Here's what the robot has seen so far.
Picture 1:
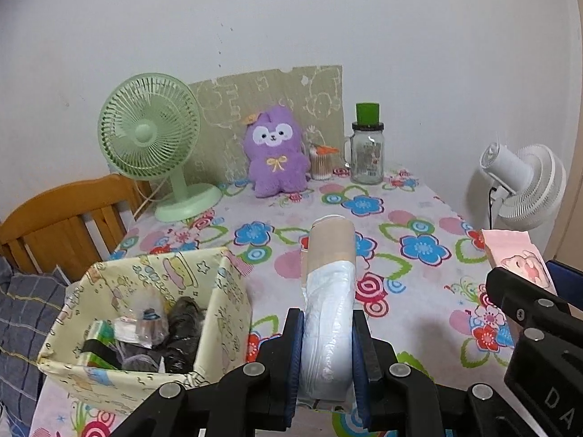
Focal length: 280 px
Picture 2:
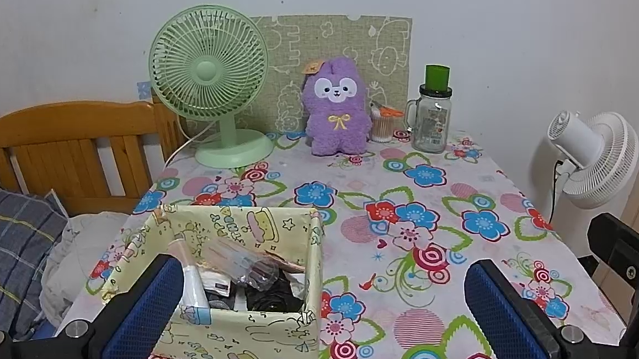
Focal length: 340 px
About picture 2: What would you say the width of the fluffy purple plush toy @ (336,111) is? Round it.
Maybe 0.13 metres.
